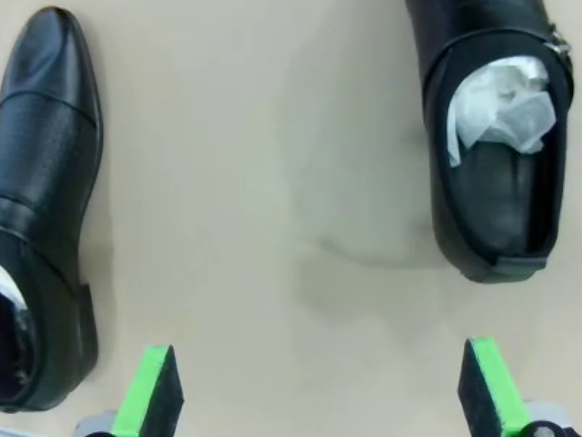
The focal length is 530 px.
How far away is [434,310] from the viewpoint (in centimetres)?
33.5

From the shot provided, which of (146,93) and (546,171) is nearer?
(546,171)

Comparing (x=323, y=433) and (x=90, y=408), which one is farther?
(x=90, y=408)

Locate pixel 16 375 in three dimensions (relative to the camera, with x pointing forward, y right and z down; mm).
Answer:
(292, -173, 99)

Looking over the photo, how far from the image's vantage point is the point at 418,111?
32.4cm

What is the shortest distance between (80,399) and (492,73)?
368 mm

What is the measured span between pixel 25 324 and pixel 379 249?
0.751 ft

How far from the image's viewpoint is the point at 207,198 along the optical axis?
348 mm

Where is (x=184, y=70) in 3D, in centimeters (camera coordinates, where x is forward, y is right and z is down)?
(34.2, -7.3, -9.9)

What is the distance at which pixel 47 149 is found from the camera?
306mm

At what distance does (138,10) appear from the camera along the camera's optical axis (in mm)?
342

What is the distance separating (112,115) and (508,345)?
1.035ft

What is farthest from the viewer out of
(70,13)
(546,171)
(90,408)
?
(90,408)

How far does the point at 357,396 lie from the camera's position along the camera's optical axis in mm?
348

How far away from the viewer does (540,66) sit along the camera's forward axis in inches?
8.81

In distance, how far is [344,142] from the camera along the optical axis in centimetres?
33.2

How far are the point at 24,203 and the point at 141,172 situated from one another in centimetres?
8.7

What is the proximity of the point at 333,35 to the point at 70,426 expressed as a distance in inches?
14.17

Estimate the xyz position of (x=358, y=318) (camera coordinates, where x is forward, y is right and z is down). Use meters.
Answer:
(0.342, 0.044, 0.066)

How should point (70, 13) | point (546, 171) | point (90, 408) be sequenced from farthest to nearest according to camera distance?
point (90, 408) → point (70, 13) → point (546, 171)

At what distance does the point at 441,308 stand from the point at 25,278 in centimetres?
26.1

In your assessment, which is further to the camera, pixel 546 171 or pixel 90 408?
pixel 90 408

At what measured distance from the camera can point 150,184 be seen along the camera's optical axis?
1.158ft
